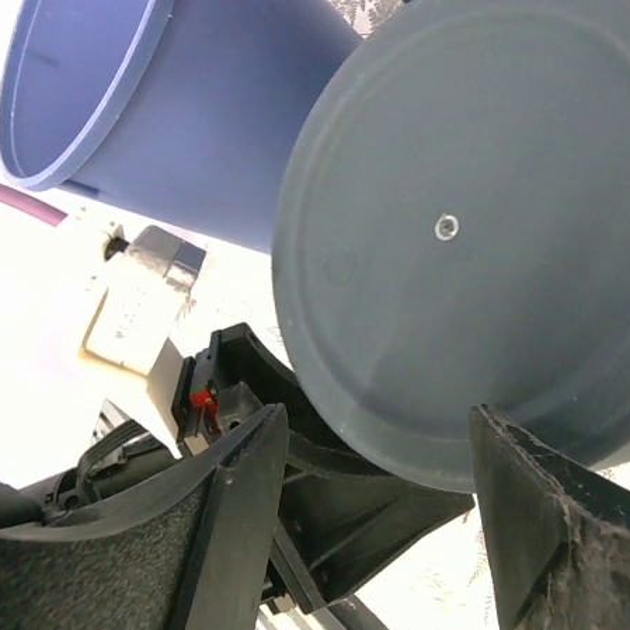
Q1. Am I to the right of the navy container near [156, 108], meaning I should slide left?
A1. Yes

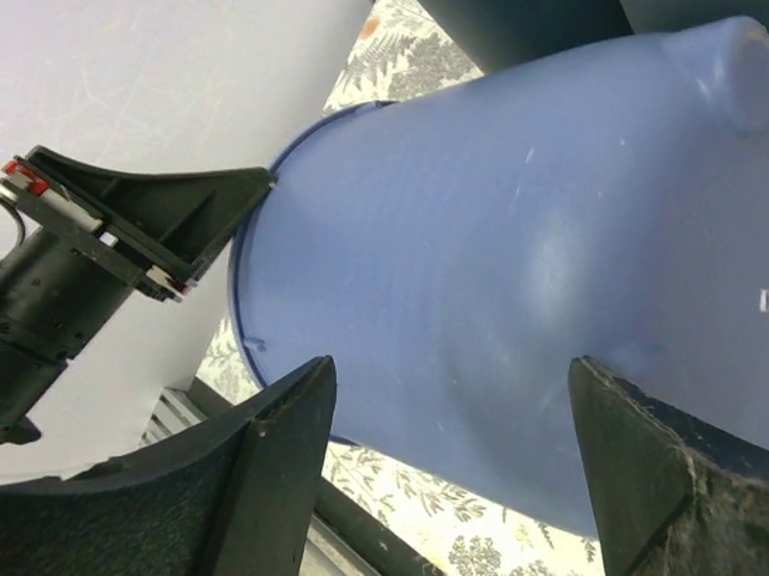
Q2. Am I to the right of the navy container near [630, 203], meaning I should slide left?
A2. No

